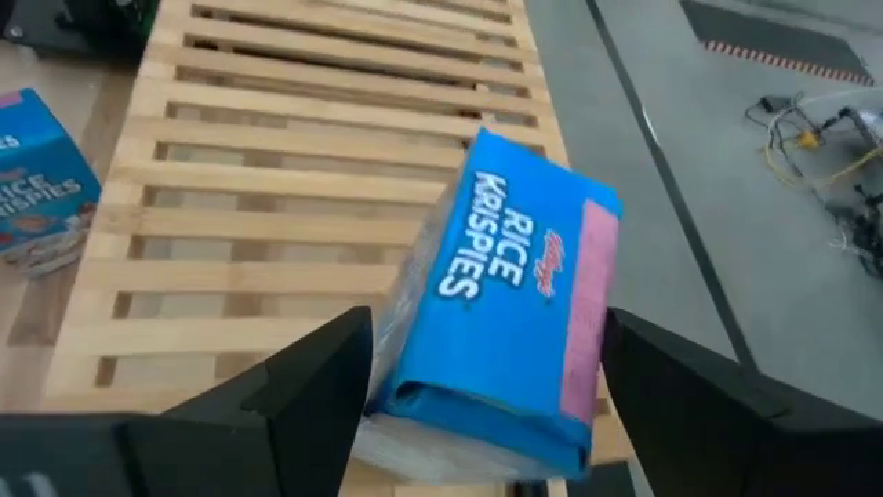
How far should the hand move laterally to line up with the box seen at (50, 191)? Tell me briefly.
About 26.3 cm left.
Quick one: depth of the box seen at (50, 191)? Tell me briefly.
The depth is 27.9 cm.
